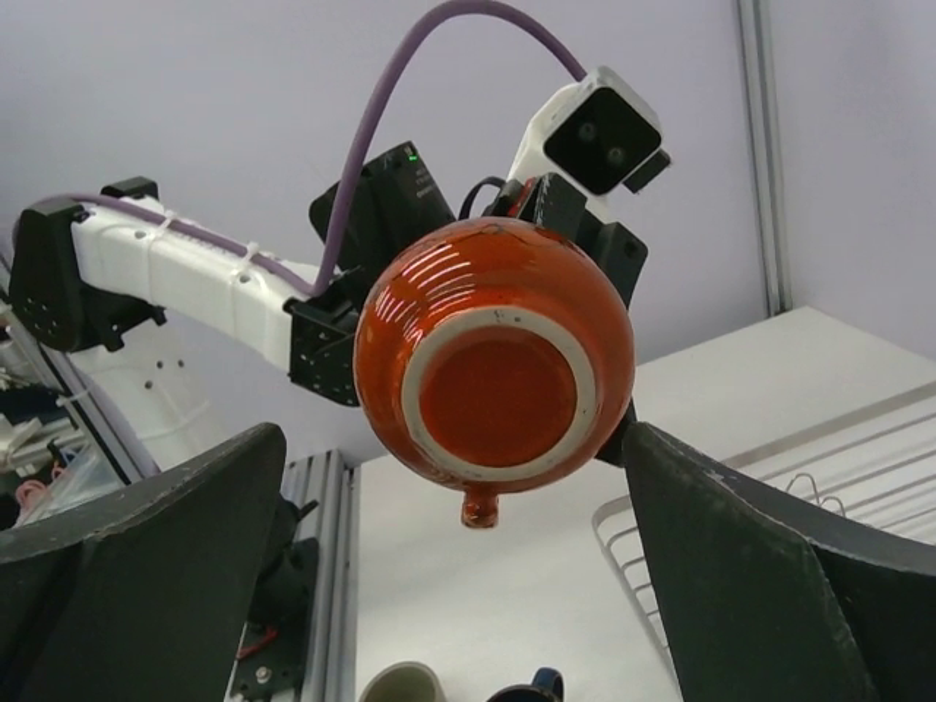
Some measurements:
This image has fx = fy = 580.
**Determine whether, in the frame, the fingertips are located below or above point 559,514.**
Above

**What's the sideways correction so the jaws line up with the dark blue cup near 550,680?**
Right 60 millimeters

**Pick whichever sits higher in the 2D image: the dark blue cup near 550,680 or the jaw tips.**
The jaw tips

